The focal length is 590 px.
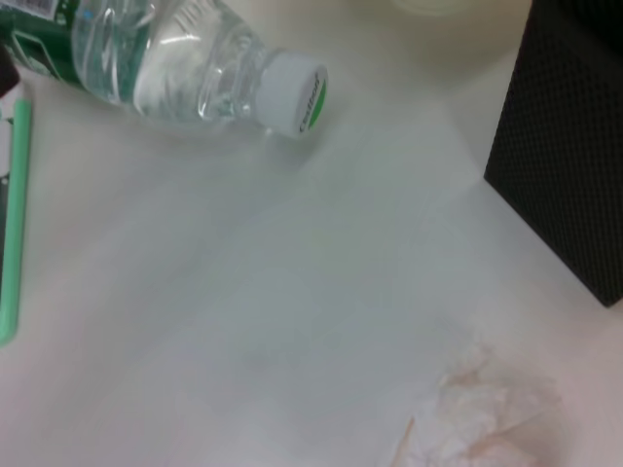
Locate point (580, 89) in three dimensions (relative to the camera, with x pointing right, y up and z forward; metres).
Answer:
(0.068, 0.038, 0.154)

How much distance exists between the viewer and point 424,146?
259 mm

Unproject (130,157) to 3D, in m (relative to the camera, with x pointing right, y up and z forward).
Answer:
(-0.088, 0.037, 0.279)

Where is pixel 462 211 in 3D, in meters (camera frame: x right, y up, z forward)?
(0.060, 0.010, 0.246)

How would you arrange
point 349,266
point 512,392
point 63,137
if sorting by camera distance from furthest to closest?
point 63,137 → point 349,266 → point 512,392

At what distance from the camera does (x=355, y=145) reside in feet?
0.868

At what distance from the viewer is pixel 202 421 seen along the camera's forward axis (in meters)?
0.231

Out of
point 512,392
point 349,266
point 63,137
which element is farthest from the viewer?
point 63,137

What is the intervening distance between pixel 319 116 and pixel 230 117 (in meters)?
0.045

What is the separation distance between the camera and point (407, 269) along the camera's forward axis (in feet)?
0.790

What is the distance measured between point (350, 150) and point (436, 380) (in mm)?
106

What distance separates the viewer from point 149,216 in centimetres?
26.7

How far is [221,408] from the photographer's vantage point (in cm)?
23.2

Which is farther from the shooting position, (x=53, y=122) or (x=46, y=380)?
(x=53, y=122)

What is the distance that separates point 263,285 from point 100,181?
0.096m

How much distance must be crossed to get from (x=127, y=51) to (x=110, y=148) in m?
0.058

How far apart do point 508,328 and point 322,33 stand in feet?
0.537

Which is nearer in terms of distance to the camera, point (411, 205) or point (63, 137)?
point (411, 205)

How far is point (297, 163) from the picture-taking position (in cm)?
26.5

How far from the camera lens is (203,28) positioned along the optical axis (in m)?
0.241

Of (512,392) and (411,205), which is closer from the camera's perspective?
(512,392)

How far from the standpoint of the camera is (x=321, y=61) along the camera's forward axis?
0.929 ft

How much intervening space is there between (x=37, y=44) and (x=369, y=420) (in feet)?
0.676
